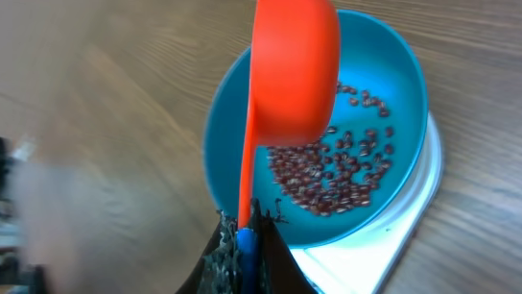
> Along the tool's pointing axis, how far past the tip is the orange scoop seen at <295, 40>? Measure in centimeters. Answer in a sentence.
The gripper's remaining advance to be level with the orange scoop seen at <295, 40> is 2.9 centimeters.
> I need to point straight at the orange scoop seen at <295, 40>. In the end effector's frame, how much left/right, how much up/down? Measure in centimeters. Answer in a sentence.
The in-plane displacement from the gripper axis to the orange scoop seen at <295, 40> amounts to 1.2 centimeters to the right and 5.3 centimeters up.
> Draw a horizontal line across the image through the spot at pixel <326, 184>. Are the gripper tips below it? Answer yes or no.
Yes.
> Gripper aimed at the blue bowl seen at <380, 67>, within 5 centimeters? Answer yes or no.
No
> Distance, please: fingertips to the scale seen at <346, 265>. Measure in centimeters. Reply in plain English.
Straight-line range from the fingertips to the scale seen at <346, 265>: 17.3 centimeters.
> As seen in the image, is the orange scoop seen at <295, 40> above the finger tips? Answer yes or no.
Yes.
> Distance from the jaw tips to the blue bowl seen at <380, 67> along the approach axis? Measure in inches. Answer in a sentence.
Moving straight along its axis, the tool tip reaches the level of the blue bowl seen at <380, 67> after 6.1 inches.
